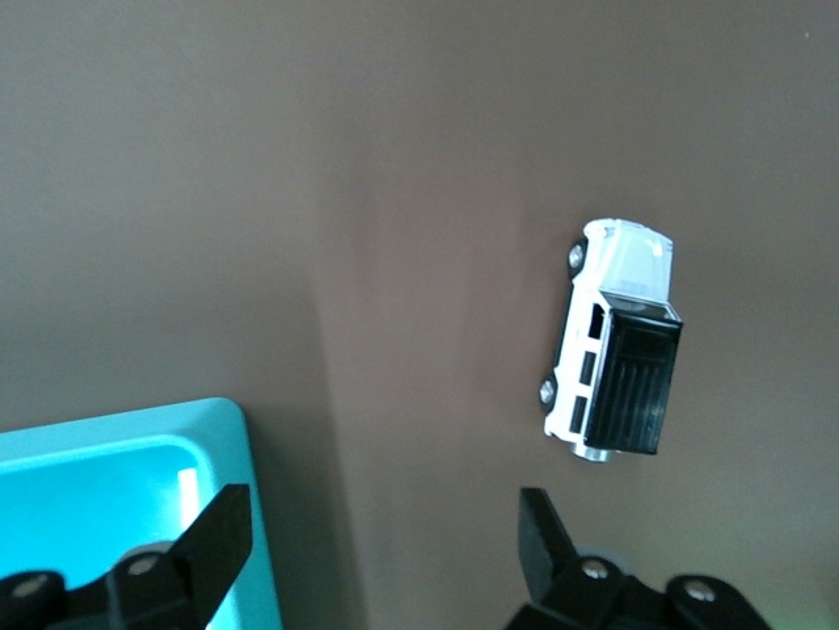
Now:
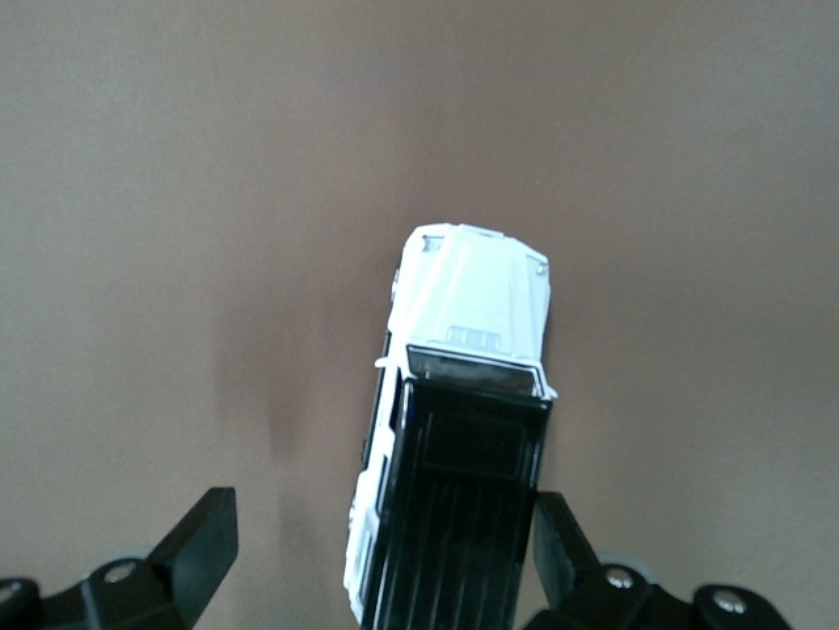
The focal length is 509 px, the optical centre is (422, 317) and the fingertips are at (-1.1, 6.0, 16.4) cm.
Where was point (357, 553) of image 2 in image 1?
[566, 408]
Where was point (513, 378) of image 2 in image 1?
[656, 311]
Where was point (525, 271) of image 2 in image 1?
[661, 249]
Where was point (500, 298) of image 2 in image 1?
[647, 265]
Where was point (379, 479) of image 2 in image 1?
[583, 365]
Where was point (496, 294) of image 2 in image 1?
[645, 263]
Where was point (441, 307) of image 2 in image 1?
[615, 270]
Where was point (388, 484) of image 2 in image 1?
[600, 365]
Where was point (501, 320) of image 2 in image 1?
[648, 278]
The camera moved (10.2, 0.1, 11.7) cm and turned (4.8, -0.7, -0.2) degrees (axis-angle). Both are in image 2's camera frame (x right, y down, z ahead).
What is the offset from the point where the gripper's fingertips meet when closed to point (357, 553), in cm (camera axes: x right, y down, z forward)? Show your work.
Match in image 1: (566, 408)
Lens distortion: small
Corrected for the turn = (566, 408) rotated by (-4.8, 0.7, 0.2) degrees = (575, 454)
Parallax in x = 575 - 357 = 218 px
Pixels from centre = 575 - 422 = 153 px
Depth = (focal length * move right - pixels from centre * move ahead) / parallax = (509 * 10.2 - 153 * 11.7) / 218 = (5191.8 - 1790.1) / 218 = 3401.7 / 218 = 15.6 cm
Right of the camera = (x - centre x) * depth / focal length = (357 - 422) * 15.6 / 509 = -2.0 cm
Down from the camera = (y - centre y) * depth / focal length = (553 - 317) * 15.6 / 509 = 7.2 cm
From the fingertips = (right, down, depth) - fingertips = (-2.0, 7.2, 15.6) - (-1.1, 6.0, 16.4) = (-0.9, 1.2, -0.8) cm
Would the fingertips close on that exact spot? maybe
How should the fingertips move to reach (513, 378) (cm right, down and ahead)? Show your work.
Match in image 1: (656, 311)
Lens distortion: small
Corrected for the turn = (656, 311) rotated by (-4.8, 0.7, 0.2) degrees = (664, 355)
Parallax in x = 664 - 513 = 151 px
Pixels from centre = 664 - 422 = 242 px
Depth = (focal length * move right - pixels from centre * move ahead) / parallax = (509 * 10.2 - 242 * 11.7) / 151 = (5191.8 - 2831.4) / 151 = 2360.4 / 151 = 15.6 cm
Right of the camera = (x - centre x) * depth / focal length = (513 - 422) * 15.6 / 509 = 2.8 cm
Down from the camera = (y - centre y) * depth / focal length = (378 - 317) * 15.6 / 509 = 1.9 cm
From the fingertips = (right, down, depth) - fingertips = (2.8, 1.9, 15.6) - (-1.1, 6.0, 16.4) = (3.9, -4.1, -0.8) cm
Would the fingertips close on that exact spot? no
